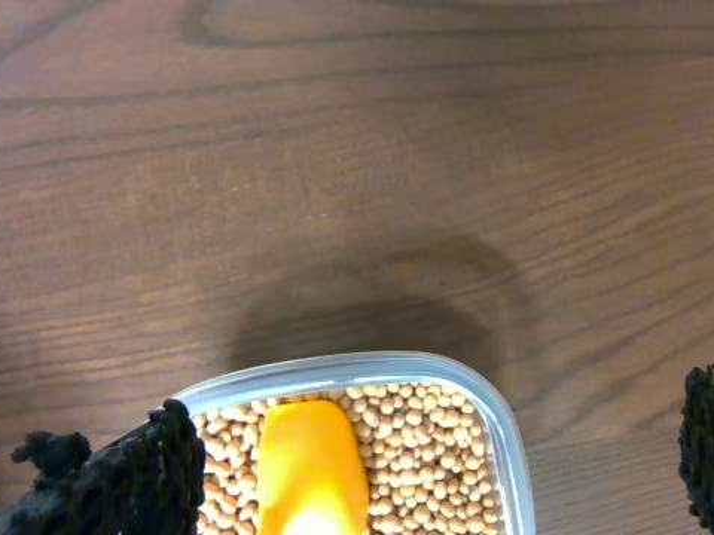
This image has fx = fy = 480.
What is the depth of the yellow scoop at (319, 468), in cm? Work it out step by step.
Physical span ~ 4.2 cm
Opposite edges: (258, 468), (363, 468)
Span in the image = 363 - 258 = 105 px
Distance = focal length * physical span / span in the image = 480 * 4.2 / 105 = 19.2 cm
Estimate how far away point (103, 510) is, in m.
0.071
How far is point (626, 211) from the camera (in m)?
0.256
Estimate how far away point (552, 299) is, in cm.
25.6
